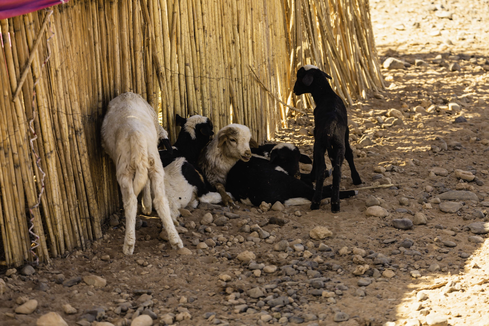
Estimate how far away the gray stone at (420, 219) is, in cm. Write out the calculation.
Edge pixels: (413, 219), (427, 219)
Physical size: about 13.1 cm
Size in pixels = 427 - 413 = 14 px
Focal length: about 460 px
Distance = focal length * physical size / size in pixels = 460 * 13.1 / 14 = 430.4 cm
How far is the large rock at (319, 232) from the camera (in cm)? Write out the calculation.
Edge pixels: (309, 232), (332, 233)
Physical size: about 21.5 cm
Size in pixels = sqrt((332 - 309)^2 + (233 - 232)^2) = 23 px
Distance = focal length * physical size / size in pixels = 460 * 21.5 / 23 = 430.0 cm
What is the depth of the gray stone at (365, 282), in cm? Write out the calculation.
Edge pixels: (357, 282), (371, 281)
Physical size: about 11.2 cm
Size in pixels = sqrt((371 - 357)^2 + (282 - 281)^2) = 14 px
Distance = focal length * physical size / size in pixels = 460 * 11.2 / 14 = 368.0 cm
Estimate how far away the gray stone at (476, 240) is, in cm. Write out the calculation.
Edge pixels: (467, 240), (483, 239)
Physical size: about 14.1 cm
Size in pixels = sqrt((483 - 467)^2 + (240 - 239)^2) = 16 px
Distance = focal length * physical size / size in pixels = 460 * 14.1 / 16 = 405.4 cm
